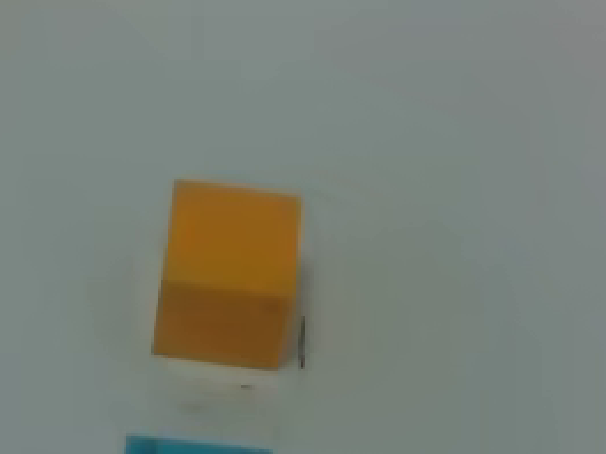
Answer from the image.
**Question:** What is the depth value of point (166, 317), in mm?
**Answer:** 422 mm

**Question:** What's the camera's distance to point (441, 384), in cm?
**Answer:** 44.9 cm

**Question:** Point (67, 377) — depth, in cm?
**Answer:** 42.5 cm

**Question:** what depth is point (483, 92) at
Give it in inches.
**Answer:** 21.6 in

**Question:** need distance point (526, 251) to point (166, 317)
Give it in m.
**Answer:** 0.141 m

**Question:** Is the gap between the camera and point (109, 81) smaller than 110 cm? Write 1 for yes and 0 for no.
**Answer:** 1

